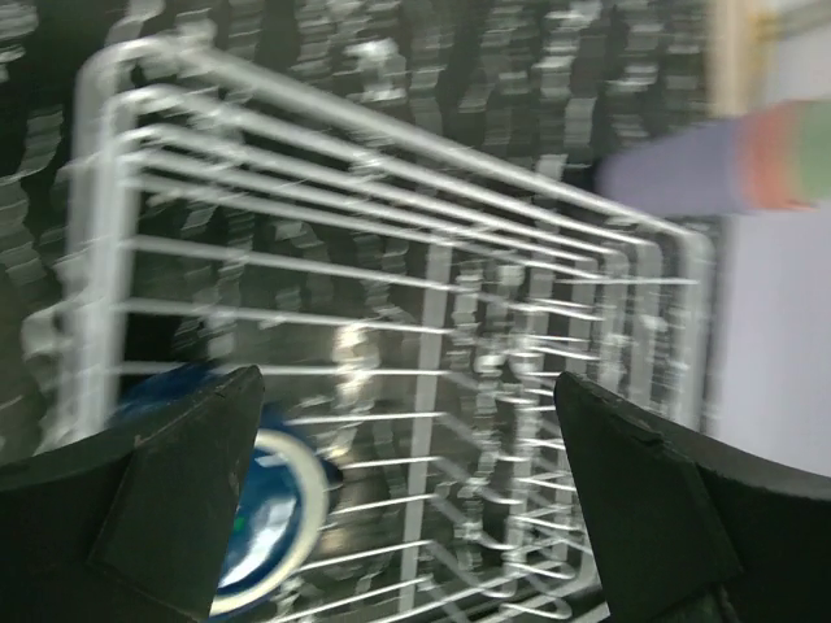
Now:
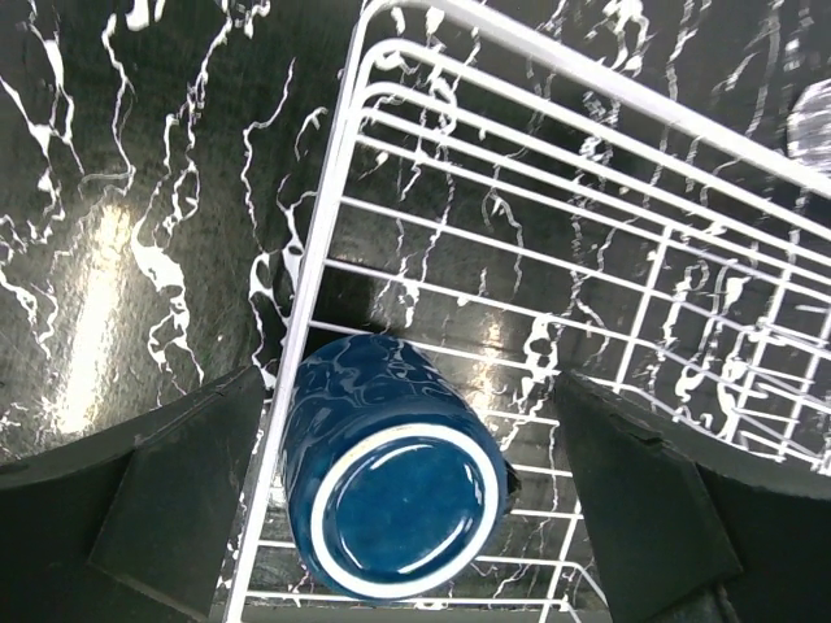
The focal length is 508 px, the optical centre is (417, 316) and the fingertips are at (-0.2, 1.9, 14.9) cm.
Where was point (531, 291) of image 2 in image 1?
[341, 302]
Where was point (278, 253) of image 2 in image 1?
[52, 310]
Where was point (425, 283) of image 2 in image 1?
[238, 311]
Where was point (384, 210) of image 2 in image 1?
[176, 248]
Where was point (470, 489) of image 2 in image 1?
[292, 490]
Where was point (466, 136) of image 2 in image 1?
[245, 172]
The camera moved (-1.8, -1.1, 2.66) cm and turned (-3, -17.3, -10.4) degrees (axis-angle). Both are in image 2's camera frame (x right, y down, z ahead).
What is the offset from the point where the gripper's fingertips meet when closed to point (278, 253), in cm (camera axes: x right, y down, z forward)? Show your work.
Same point in image 1: (52, 310)
Lens distortion: small, but the parallax is too slight for a reliable depth
Depth by eye ≈ 25.3 cm
Right of the camera = (x - centre x) × depth / focal length = (278 - 417) × 25.3 / 508 = -6.9 cm
Down from the camera = (y - centre y) × depth / focal length = (253 - 316) × 25.3 / 508 = -3.1 cm
Offset = (right, down, depth) - fingertips = (-6.9, -3.1, 25.3) - (-0.2, 1.9, 14.9) = (-6.7, -5.0, 10.4) cm
Would closing now pinch that exact spot? no
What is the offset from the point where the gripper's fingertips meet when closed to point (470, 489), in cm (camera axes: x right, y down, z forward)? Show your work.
Same point in image 1: (292, 490)
Lens distortion: small
Corrected for the turn = (292, 490) rotated by (3, 17.3, 10.4) degrees = (422, 445)
Disparity in x = 422 - 470 = -48 px
Pixels from centre = 422 - 417 = 5 px
Depth = (focal length × move right - pixels from centre × move ahead) / disparity = (508 × (-1.8) - 5 × 2.66) / (-48) = (-914.4 - 13.3) / (-48) = -927.7 / (-48) = 19.3 cm
Right of the camera = (x - centre x) × depth / focal length = (470 - 417) × 19.3 / 508 = 2.0 cm
Down from the camera = (y - centre y) × depth / focal length = (489 - 316) × 19.3 / 508 = 6.6 cm
Offset = (right, down, depth) - fingertips = (2.0, 6.6, 19.3) - (-0.2, 1.9, 14.9) = (2.2, 4.7, 4.4) cm
Would closing now pinch that exact spot? no
